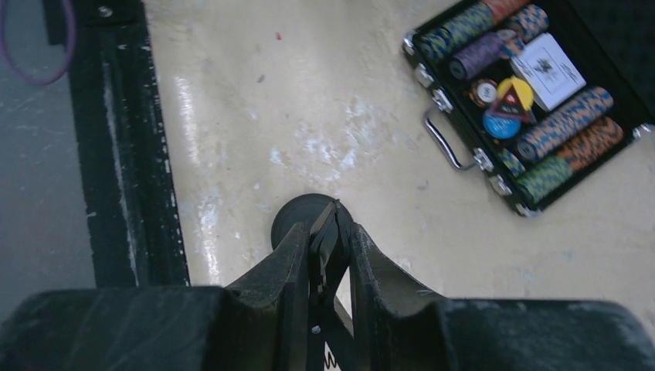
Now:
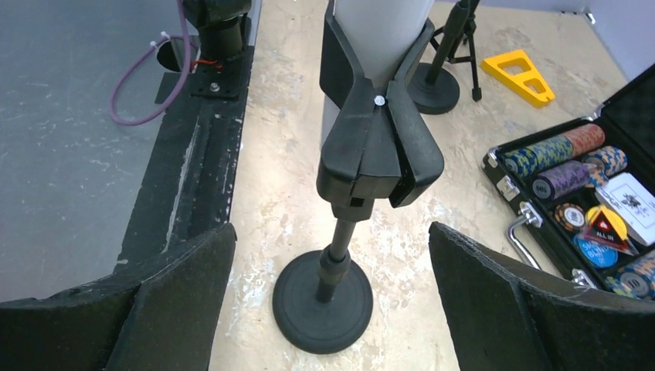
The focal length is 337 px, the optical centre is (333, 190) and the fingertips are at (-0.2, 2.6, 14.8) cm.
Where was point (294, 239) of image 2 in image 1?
[232, 164]
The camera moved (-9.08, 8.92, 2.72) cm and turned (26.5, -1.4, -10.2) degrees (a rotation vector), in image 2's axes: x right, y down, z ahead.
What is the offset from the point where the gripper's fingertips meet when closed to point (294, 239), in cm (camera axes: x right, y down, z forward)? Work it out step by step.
In image 1: (232, 164)
Lens distortion: small
Corrected for the turn = (232, 164) rotated by (-26.5, 1.4, 10.2) degrees = (227, 307)
Disparity in y = 307 - 239 = 68 px
Pixels from centre = 307 - 190 = 117 px
Depth = (focal length * move down - pixels from centre * move ahead) / disparity = (337 * 8.92 - 117 * 2.72) / 68 = (3006.04 - 318.24) / 68 = 2687.8 / 68 = 39.5 cm
Right of the camera = (x - centre x) * depth / focal length = (294 - 333) * 39.5 / 337 = -4.6 cm
Down from the camera = (y - centre y) * depth / focal length = (239 - 190) * 39.5 / 337 = 5.7 cm
From the fingertips = (right, down, depth) - fingertips = (-4.6, 5.7, 39.5) - (-0.2, 2.6, 14.8) = (-4.4, 3.1, 24.7) cm
Between the fingers? no
